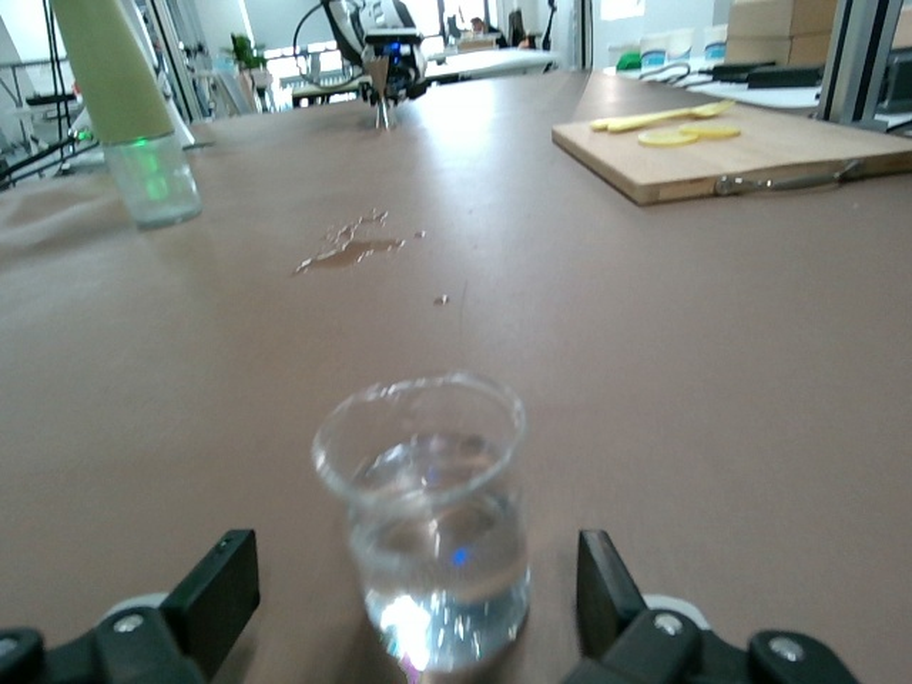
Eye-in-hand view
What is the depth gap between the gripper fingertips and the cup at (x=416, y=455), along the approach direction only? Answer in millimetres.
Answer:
44
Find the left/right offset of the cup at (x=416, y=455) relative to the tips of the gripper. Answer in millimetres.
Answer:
left by 5
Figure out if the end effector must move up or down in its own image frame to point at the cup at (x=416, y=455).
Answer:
up
